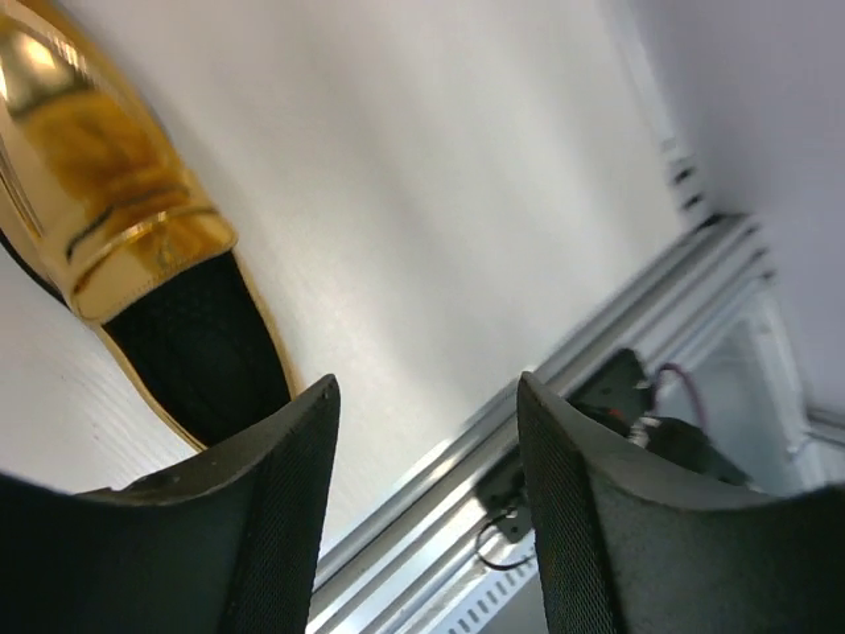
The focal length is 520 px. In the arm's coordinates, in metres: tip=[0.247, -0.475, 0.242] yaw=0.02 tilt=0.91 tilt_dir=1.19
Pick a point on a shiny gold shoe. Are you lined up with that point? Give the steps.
Shiny gold shoe: pixel (110, 223)
Where the gripper would land if lowered straight down: (282, 329)
Offset right in the picture ≈ -0.088 m
Offset up in the picture ≈ 0.055 m
Picture right, in the arm's axes = (cos(yaw), sin(yaw)) = (cos(0.02), sin(0.02)) = (1.000, 0.020)
Picture up, in the arm's axes = (-sin(yaw), cos(yaw)) = (-0.020, 1.000)
Move = offset right × picture right + offset up × picture up = -0.088 × (1.000, 0.020) + 0.055 × (-0.020, 1.000) = (-0.089, 0.053) m
Target = tip + move = (0.247, -0.475) + (-0.089, 0.053) = (0.158, -0.422) m
Length of the move = √((-0.089)² + 0.053²) = 0.104 m
Lined up (within 0.02 m)? 0.104 ≥ 0.02, so no
